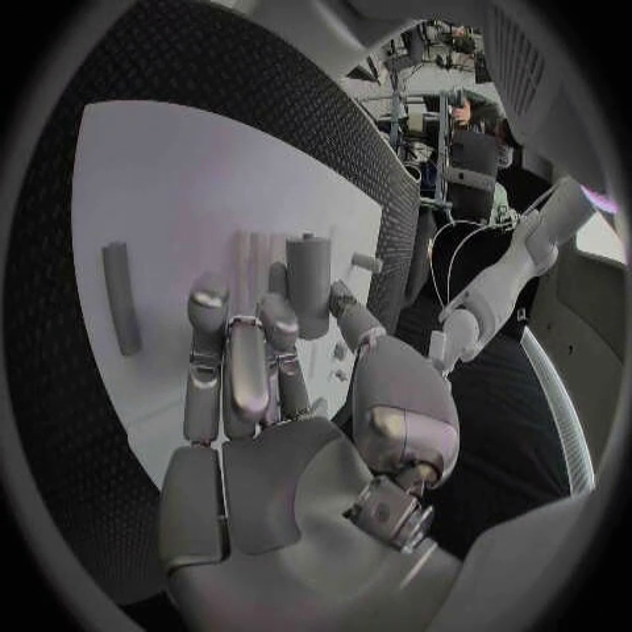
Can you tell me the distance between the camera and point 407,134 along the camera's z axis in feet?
3.085

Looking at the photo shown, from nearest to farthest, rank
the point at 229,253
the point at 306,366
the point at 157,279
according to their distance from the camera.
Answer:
the point at 157,279 → the point at 229,253 → the point at 306,366

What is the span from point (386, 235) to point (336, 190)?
212 millimetres

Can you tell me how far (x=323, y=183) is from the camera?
166 mm

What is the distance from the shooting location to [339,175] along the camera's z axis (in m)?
0.181

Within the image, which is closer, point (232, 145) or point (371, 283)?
point (232, 145)

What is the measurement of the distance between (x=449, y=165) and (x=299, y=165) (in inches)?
51.90

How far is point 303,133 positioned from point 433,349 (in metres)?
0.357

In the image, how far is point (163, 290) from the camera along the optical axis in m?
0.089

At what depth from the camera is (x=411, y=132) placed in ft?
3.039

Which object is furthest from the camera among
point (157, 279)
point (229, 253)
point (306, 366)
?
point (306, 366)

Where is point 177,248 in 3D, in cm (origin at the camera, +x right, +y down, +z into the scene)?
(-8.4, -3.4, 8.9)

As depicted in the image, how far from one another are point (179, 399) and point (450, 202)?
5.013ft

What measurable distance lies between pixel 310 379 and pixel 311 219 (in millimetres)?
176

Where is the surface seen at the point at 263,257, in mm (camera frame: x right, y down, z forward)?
(-39, -38, 140)

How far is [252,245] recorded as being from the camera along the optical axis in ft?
0.423

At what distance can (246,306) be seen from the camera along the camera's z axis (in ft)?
0.457

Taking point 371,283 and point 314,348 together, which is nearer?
point 314,348

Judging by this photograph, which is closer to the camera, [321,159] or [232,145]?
[232,145]

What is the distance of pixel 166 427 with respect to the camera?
0.344 ft

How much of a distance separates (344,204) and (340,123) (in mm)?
84

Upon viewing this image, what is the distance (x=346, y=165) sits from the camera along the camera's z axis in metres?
0.192

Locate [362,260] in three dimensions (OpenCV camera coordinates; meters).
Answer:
(0.069, -0.060, 0.229)
